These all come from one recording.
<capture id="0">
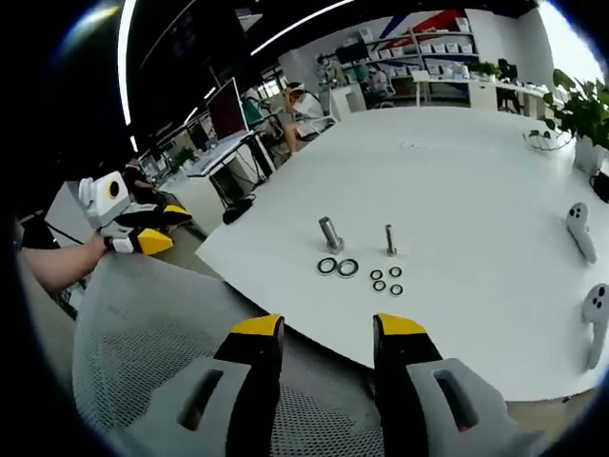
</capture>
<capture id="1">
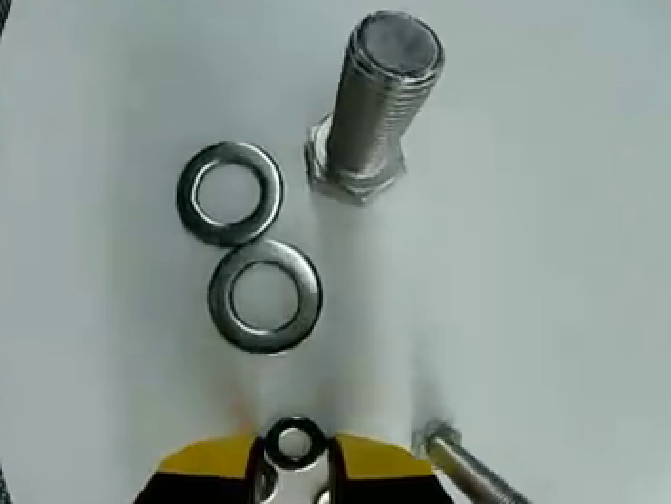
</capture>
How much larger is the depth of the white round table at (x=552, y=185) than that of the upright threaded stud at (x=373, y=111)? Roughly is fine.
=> 6 cm
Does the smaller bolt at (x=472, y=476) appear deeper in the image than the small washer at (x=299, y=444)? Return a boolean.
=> False
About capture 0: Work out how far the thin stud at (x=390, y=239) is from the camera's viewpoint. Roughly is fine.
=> 29 cm
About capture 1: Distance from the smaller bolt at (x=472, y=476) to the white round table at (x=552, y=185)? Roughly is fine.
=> 11 cm
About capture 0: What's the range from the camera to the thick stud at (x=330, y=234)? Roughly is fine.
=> 33 cm
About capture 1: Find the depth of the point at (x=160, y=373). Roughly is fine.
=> 12 cm
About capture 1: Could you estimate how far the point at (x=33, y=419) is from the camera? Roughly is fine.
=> 11 cm
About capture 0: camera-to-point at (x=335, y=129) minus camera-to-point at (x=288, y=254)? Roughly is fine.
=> 54 cm
